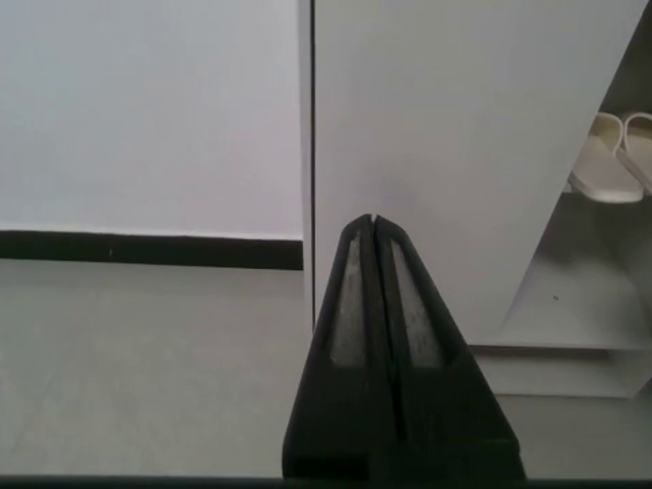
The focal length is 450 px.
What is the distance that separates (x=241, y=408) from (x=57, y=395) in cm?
25.7

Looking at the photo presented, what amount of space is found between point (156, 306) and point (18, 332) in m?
0.207

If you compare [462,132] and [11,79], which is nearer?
[462,132]

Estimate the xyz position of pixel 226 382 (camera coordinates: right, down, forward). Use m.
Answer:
(-0.143, 0.197, 0.636)

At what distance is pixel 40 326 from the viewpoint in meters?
0.700

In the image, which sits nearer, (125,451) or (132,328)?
(125,451)

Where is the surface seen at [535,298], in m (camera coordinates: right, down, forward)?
(0.284, 0.073, 0.592)

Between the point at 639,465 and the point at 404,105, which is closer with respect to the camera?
the point at 404,105

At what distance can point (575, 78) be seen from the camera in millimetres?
324

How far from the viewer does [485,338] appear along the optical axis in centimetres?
53.6

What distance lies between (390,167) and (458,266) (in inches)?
5.63

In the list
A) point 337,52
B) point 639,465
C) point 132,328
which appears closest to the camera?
point 337,52

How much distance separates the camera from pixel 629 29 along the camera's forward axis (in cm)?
30.0

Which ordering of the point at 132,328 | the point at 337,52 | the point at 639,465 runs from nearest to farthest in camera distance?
the point at 337,52 < the point at 639,465 < the point at 132,328

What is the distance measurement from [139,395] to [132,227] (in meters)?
0.272

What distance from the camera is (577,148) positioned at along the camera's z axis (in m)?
0.362

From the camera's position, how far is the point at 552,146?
0.361 metres

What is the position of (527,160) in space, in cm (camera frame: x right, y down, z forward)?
(17.0, -7.0, 37.0)

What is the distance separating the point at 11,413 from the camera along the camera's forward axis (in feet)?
1.980

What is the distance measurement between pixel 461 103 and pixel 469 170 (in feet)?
0.204

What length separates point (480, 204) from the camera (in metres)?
0.400

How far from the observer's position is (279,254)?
75.5cm

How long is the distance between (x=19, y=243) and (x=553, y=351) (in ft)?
2.884
